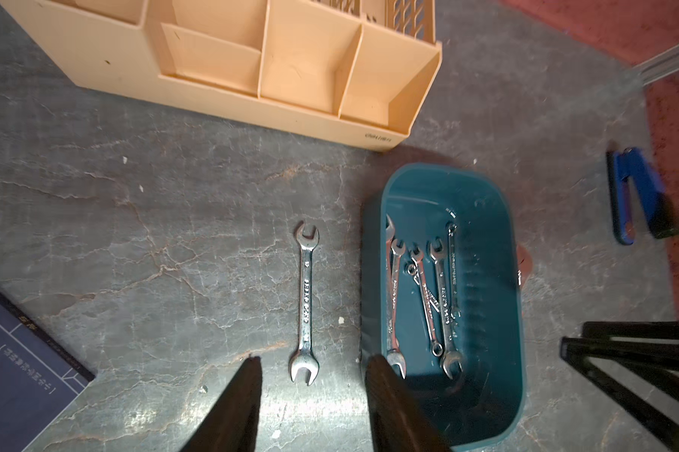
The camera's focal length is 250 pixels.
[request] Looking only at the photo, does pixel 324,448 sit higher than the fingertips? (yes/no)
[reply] No.
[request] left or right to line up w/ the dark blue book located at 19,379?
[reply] Left.
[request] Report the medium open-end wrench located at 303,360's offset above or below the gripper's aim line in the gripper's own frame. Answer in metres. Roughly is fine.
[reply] Down: 0.14 m.
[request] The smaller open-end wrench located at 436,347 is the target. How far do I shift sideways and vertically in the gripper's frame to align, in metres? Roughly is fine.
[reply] Right: 0.14 m / down: 0.17 m.
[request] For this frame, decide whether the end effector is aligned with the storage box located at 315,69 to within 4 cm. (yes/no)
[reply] No.
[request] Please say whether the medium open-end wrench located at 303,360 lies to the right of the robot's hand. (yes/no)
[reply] No.
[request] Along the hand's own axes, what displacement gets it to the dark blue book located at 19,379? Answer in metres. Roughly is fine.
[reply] Left: 0.22 m / down: 0.09 m / forward: 0.06 m.
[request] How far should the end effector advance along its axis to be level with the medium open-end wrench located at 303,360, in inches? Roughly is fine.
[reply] Approximately 4 in.
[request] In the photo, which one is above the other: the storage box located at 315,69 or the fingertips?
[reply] The storage box located at 315,69.
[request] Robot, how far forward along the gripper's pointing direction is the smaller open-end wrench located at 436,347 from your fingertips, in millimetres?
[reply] Approximately 144 mm.
